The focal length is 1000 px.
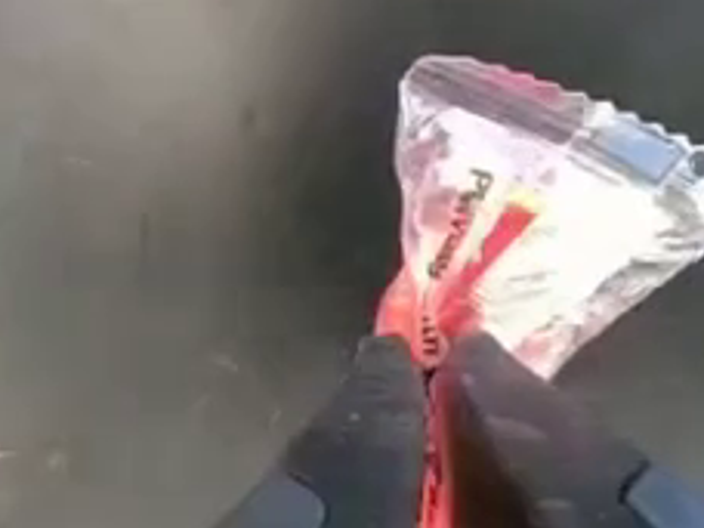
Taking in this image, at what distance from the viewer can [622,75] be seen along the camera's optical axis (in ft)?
0.39

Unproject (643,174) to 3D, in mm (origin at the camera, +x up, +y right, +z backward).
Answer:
(10, 32, -113)

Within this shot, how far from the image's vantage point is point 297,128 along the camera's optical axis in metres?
0.12

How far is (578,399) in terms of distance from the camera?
0.429ft

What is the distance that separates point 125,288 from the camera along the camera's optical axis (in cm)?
12.7

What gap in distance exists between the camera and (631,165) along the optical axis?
113 millimetres

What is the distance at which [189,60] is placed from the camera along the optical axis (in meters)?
0.12

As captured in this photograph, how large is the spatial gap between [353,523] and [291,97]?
0.219 feet

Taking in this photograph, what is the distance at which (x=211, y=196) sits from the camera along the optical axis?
0.12 m

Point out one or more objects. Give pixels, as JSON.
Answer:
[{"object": "clear-wrapped red candy", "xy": [532, 248]}]

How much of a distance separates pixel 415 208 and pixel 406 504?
5.3cm

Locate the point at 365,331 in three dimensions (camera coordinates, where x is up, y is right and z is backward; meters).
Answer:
(-0.009, 0.002, -0.128)

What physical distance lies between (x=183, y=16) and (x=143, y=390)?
0.05 meters

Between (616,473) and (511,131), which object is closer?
(616,473)

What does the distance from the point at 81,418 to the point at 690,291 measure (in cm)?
7.9

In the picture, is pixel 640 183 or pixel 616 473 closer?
pixel 616 473

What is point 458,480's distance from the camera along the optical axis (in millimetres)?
84
